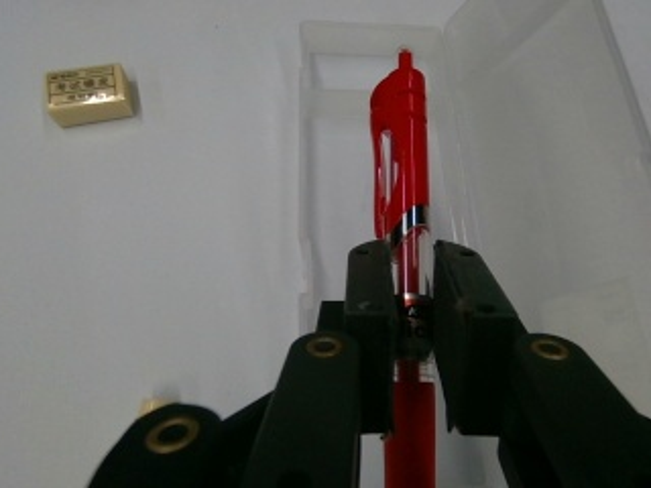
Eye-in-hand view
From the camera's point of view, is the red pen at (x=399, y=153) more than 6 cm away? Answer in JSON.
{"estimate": true}
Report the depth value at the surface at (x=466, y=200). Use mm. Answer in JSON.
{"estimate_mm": 206}
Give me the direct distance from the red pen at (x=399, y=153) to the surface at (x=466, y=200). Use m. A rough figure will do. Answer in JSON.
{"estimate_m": 0.12}
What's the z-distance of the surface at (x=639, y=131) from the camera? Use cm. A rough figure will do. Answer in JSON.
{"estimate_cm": 12}
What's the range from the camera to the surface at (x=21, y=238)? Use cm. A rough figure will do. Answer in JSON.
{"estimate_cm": 19}
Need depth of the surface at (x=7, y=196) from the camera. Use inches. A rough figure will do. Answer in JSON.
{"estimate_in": 8}
